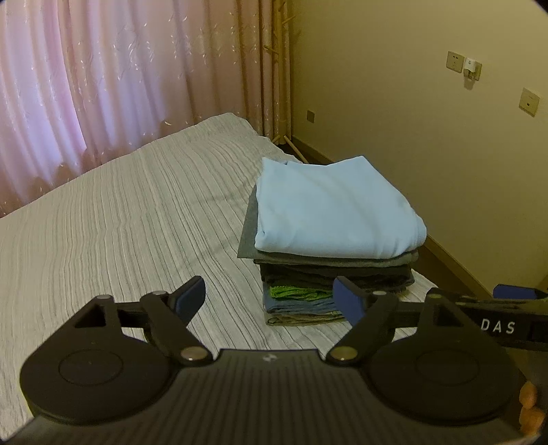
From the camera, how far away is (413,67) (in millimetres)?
940

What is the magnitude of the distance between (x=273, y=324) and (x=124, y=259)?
0.410 metres

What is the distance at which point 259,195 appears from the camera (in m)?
0.432

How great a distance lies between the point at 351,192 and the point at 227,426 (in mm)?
449

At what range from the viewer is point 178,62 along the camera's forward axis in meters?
1.279

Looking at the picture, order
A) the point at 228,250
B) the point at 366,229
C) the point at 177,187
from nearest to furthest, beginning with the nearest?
the point at 366,229 < the point at 228,250 < the point at 177,187

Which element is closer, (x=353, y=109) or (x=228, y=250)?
(x=228, y=250)

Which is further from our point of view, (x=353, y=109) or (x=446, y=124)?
(x=353, y=109)

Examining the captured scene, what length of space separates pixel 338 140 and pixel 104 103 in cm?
154.0

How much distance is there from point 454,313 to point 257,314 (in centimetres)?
46.0

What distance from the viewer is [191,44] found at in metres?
1.241

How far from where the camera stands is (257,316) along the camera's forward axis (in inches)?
19.48

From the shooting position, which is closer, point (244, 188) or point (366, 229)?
point (366, 229)

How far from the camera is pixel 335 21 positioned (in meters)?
1.147

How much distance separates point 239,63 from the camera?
1.474 meters

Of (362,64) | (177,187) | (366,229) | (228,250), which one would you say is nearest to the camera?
(366,229)

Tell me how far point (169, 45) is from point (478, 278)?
2.226 meters

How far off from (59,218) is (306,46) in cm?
175.4

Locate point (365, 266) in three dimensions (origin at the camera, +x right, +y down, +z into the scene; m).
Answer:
(0.155, 0.068, 0.390)

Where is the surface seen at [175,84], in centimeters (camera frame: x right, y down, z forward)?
(-58.1, -87.9, 136.4)

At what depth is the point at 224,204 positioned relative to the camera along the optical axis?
0.715 meters

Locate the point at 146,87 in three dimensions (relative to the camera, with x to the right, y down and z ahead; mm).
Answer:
(-742, -829, 1273)

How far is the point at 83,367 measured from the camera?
0.152ft
